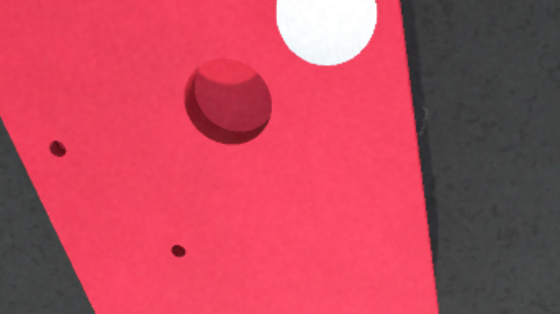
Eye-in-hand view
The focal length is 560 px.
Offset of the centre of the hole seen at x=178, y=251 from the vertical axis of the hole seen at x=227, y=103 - 4.7 cm
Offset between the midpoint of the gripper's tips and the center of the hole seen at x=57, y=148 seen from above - 8.1 cm
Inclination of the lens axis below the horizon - 66°
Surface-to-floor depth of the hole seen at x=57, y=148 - 0.5 cm
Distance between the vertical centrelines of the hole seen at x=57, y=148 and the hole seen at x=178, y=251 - 4.2 cm
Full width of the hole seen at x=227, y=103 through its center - 2.2 cm
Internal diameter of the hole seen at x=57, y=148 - 0.5 cm
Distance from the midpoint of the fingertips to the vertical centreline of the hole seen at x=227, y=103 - 5.4 cm
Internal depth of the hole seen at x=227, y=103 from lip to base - 1.0 cm
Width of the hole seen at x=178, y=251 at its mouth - 0.4 cm
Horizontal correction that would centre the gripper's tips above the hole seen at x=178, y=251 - 4.6 cm
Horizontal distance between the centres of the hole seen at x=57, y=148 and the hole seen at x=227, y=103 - 4.8 cm
